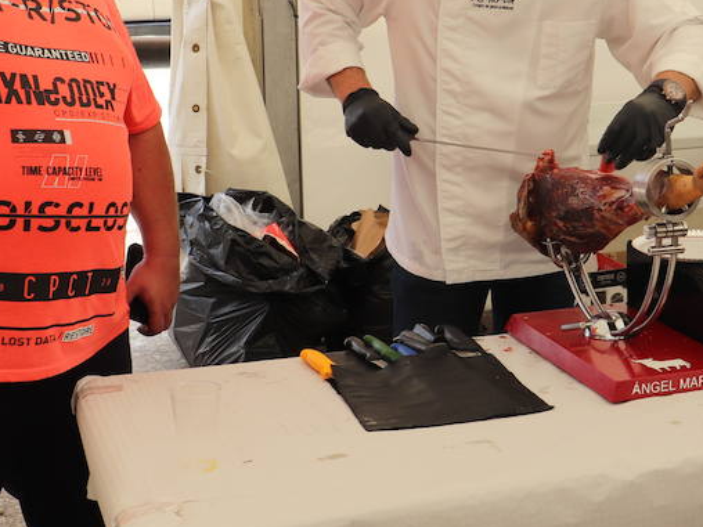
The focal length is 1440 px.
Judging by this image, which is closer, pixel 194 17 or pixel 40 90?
pixel 40 90

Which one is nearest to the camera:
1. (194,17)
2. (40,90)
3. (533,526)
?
(533,526)

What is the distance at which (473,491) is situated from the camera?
1765 millimetres

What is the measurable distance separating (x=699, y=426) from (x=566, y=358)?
0.30 metres

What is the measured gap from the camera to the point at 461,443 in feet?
6.27

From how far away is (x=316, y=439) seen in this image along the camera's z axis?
1.95 meters

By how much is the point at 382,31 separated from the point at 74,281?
273cm

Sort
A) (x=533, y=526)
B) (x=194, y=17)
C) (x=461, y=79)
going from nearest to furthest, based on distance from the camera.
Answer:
(x=533, y=526) < (x=461, y=79) < (x=194, y=17)

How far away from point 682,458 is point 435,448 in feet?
1.05

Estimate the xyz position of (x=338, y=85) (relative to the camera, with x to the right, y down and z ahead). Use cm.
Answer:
(-2, -35, 283)

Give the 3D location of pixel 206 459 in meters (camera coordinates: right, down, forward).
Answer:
(-0.18, 0.25, 1.88)

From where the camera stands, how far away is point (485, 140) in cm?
281

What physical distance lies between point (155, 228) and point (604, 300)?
0.80m

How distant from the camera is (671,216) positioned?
2.12 meters

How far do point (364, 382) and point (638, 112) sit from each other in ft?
2.29

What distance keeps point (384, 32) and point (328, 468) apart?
127 inches

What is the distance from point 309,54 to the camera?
2908 millimetres

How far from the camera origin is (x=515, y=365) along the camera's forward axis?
2.23 metres

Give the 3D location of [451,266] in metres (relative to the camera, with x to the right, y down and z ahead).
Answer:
(0.20, 0.01, 2.80)

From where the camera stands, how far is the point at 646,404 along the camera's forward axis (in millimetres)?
2019

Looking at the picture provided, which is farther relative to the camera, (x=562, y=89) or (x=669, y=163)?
(x=562, y=89)

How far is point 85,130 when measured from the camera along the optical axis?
2.26 meters

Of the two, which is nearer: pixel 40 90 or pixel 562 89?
pixel 40 90
